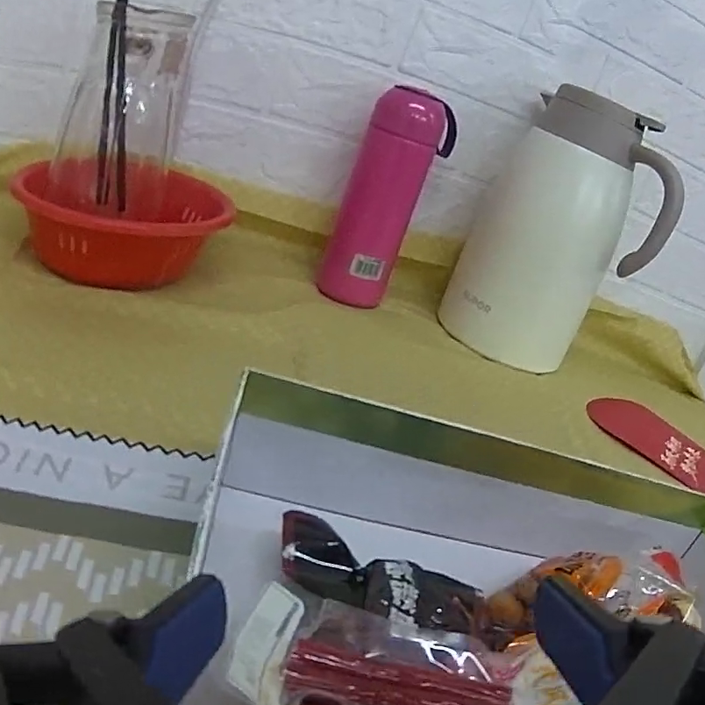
<question>Say the depth of the pink flask @ (410,124). Report lengths in meters.</question>
<answer>0.499 meters</answer>
<question>How about the pink flask @ (410,124), does it exceed 0.03 meters across? Reply YES or NO.</question>
<answer>YES</answer>
<question>How far away does the cream thermos jug @ (532,266) sit from the point where this was shot in meters?</question>
<answer>0.547 meters</answer>
